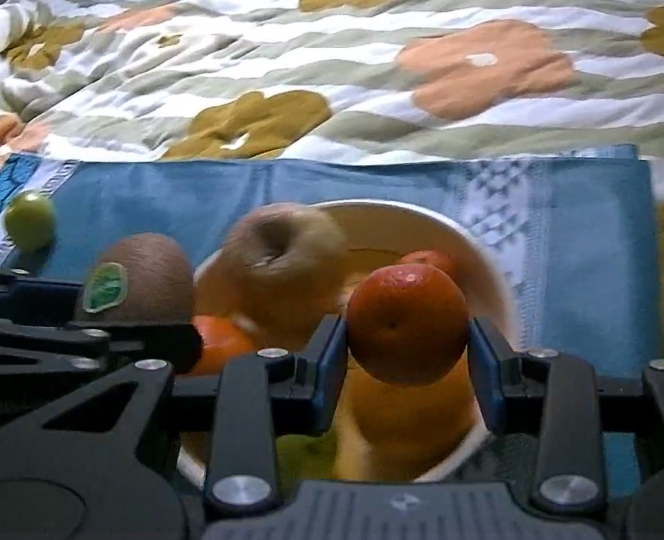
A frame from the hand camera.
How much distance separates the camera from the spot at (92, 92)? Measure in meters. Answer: 1.137 m
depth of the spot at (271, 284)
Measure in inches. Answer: 11.5 in
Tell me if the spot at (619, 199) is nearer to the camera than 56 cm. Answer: yes
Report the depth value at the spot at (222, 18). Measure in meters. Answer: 1.196 m
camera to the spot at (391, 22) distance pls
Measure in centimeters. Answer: 98.7 cm
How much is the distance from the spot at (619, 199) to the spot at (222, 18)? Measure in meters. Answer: 1.115 m
